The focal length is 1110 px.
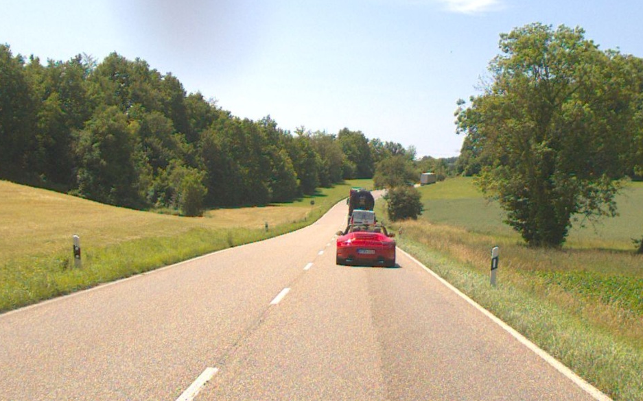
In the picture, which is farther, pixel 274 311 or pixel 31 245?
pixel 31 245

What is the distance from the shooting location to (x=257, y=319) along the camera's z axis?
1635cm

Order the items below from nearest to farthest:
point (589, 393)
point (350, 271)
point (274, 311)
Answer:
point (589, 393), point (274, 311), point (350, 271)

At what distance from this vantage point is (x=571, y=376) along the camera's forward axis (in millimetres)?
10774

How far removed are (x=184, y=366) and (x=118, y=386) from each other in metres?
1.47

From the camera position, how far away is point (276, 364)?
37.7 feet

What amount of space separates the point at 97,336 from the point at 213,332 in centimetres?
155

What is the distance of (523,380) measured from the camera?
10575 mm

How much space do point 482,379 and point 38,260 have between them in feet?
60.7

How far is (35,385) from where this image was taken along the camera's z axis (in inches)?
387

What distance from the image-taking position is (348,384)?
10040 mm

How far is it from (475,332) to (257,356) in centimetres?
386

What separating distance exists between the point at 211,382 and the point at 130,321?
219 inches

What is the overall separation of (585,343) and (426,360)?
2.27 metres

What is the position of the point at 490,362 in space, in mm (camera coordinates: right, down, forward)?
(1781, 1622, 11564)

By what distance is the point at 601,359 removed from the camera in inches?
438

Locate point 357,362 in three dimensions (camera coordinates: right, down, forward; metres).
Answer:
(0.37, 1.63, 11.62)

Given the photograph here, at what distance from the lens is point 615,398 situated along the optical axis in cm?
950

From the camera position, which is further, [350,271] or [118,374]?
[350,271]

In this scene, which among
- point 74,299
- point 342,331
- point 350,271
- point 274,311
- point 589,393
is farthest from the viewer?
point 350,271

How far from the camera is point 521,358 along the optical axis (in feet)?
40.1

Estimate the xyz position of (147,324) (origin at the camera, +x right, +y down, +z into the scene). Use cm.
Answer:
(-234, 160, 1510)

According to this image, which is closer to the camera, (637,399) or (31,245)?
(637,399)
